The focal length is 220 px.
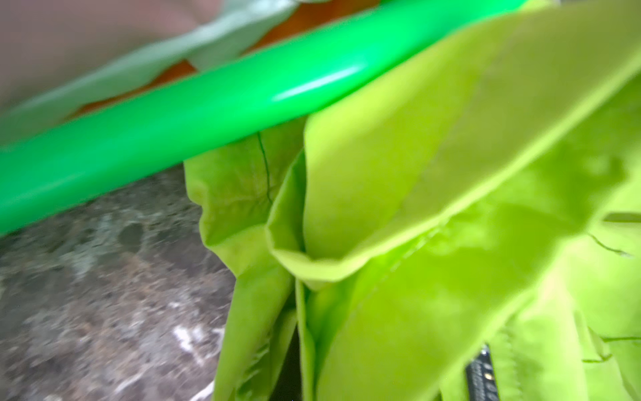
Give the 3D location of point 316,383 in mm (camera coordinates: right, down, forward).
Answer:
(0, 49, 63)

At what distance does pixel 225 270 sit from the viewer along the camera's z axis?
14.1 centimetres

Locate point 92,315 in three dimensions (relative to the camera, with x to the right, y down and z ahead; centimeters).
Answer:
(-13.5, 6.6, 13.6)

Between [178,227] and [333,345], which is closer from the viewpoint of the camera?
[333,345]

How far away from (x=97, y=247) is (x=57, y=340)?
56 millimetres

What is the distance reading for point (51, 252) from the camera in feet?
0.45

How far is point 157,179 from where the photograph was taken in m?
0.14

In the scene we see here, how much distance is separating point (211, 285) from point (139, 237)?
0.173ft

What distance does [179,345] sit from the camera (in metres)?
0.14

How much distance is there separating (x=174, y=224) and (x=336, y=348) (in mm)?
124

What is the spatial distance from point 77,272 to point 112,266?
21mm

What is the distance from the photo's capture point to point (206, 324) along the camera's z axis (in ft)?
0.46

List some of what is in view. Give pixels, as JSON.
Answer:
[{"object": "garment", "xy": [451, 174]}]

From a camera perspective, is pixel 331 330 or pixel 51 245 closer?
pixel 331 330

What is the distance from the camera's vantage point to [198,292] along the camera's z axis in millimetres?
140

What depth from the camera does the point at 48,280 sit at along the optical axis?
5.32 inches

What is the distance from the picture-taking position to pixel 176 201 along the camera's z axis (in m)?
0.14
